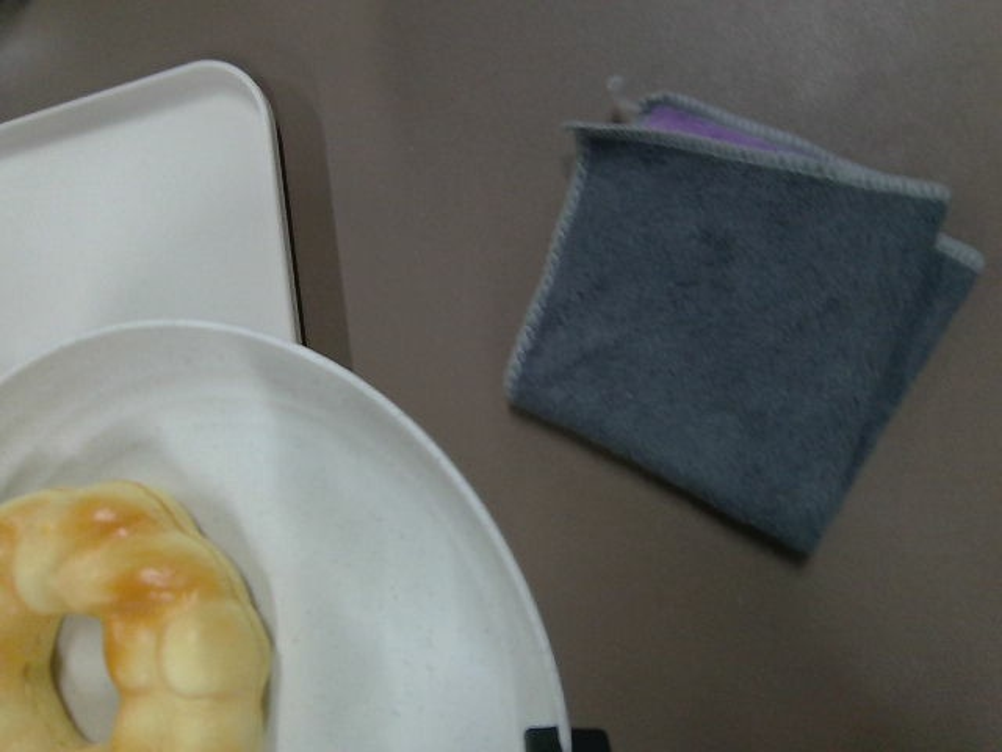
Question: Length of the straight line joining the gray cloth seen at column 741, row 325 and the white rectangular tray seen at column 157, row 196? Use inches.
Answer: ~10.6in

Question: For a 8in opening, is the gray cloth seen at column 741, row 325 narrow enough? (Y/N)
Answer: Y

